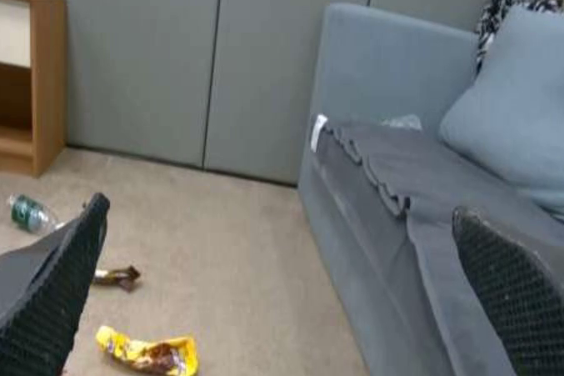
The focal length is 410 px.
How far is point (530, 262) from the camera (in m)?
0.09
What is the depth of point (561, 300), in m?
0.08
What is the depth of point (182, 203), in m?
1.38
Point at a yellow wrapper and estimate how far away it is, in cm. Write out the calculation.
Position in the image: (171, 358)
Edges: (95, 335), (198, 362)
Span in pixels = √((198 - 95)² + (362 - 335)²) = 106 px
Actual span ≈ 19.2 cm
Distance = focal length × actual span / span in pixels = 410 × 19.2 / 106 = 74.3 cm
